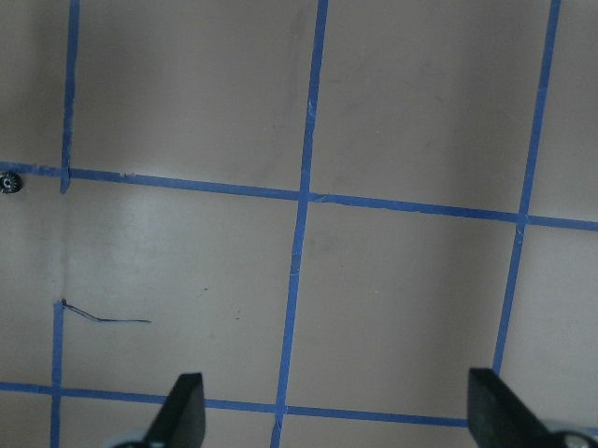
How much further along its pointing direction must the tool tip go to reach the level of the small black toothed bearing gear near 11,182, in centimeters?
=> 28.7cm in the pointing direction.
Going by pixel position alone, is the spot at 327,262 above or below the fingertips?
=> The spot at 327,262 appears above the fingertips in the shot.
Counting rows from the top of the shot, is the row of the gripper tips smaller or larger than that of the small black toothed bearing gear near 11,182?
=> The row number is larger for the gripper tips.
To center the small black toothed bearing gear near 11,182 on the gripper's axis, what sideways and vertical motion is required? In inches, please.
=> It's 12.1in left and 2.7in up in the gripper's frame.
